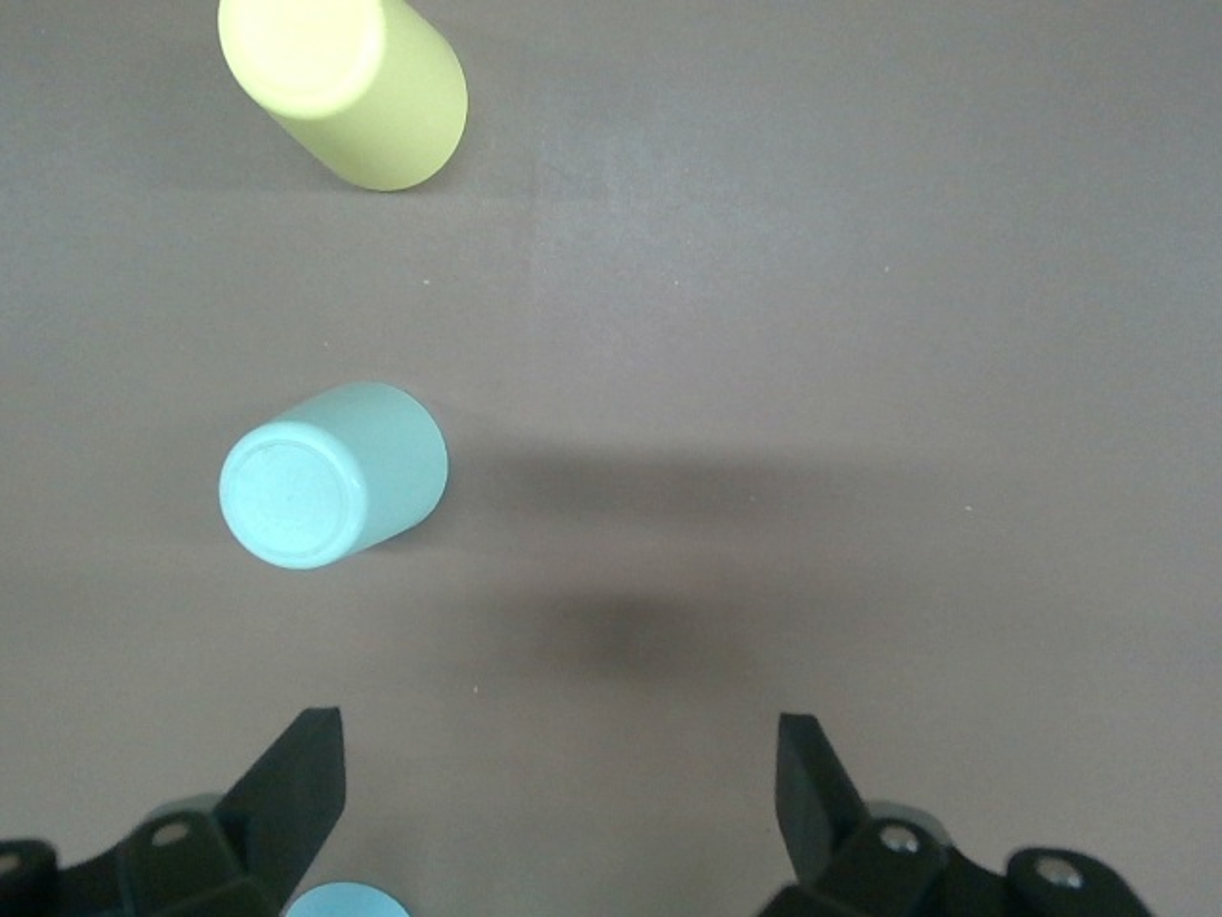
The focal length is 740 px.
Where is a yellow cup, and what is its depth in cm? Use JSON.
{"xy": [358, 77], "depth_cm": 24.7}
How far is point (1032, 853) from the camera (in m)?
0.102
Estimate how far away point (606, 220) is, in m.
0.330
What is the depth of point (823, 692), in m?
0.364
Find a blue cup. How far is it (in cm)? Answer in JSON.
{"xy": [350, 469], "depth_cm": 26.8}
